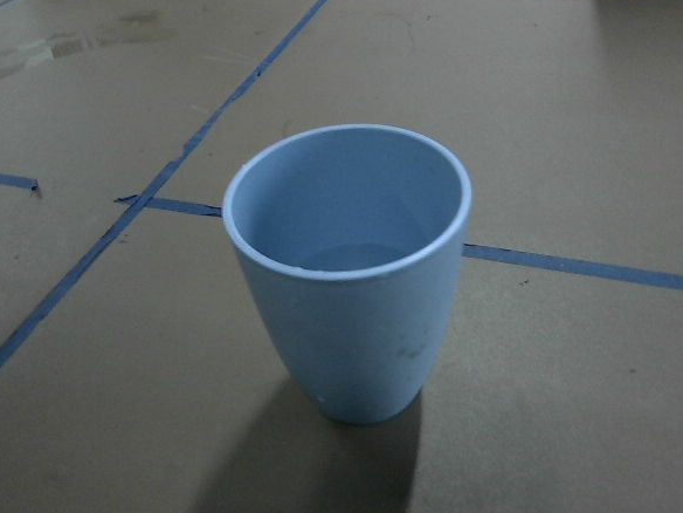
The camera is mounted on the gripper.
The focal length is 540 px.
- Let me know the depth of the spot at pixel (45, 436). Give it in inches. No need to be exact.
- Measured from the camera, the spot at pixel (45, 436) is 9 in away.
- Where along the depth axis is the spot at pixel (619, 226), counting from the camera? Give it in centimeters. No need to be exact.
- In this image, the depth of the spot at pixel (619, 226) is roughly 30 cm.
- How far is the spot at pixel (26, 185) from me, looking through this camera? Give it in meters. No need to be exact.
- The camera is separated from the spot at pixel (26, 185) by 0.38 m.
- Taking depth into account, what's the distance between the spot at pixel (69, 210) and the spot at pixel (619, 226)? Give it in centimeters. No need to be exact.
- The distance separating the spot at pixel (69, 210) and the spot at pixel (619, 226) is roughly 34 cm.
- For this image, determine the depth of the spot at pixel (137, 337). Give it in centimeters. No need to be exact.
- The distance between the lens and the spot at pixel (137, 337) is 27 cm.
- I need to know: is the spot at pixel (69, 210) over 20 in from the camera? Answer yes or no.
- no
